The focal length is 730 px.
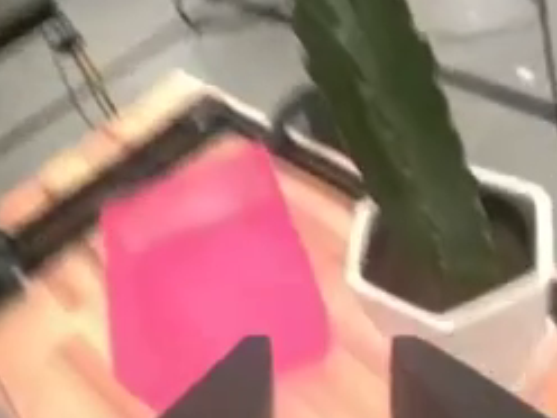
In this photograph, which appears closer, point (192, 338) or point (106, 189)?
point (192, 338)

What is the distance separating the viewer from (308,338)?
60.5cm

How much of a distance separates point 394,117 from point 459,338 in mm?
151

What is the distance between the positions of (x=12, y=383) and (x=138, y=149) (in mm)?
341

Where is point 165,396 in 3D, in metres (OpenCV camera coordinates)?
(-0.096, 0.159, 0.607)

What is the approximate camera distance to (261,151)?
2.518 feet

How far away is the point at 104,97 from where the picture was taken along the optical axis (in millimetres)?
1528

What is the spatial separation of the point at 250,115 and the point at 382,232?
1.333 ft

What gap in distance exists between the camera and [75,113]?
112.19 inches

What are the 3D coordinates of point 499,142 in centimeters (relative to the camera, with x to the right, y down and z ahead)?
(61.6, -18.2, 204.0)

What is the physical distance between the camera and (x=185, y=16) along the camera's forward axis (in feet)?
10.500

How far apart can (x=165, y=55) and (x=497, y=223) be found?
8.848ft

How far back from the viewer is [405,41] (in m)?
0.371

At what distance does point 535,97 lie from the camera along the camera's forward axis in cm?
213.1

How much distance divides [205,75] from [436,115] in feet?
8.129

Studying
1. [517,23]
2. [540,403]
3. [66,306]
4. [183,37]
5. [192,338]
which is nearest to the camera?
[540,403]

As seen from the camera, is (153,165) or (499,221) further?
(153,165)

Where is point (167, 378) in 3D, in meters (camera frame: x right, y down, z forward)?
(-0.094, 0.144, 0.610)

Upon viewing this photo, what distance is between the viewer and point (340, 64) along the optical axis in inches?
14.78

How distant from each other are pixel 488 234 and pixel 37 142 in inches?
100.42

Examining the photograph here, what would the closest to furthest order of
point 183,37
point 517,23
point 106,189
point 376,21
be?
1. point 376,21
2. point 106,189
3. point 517,23
4. point 183,37

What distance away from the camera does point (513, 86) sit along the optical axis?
2.197m

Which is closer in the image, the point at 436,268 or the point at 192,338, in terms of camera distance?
the point at 436,268
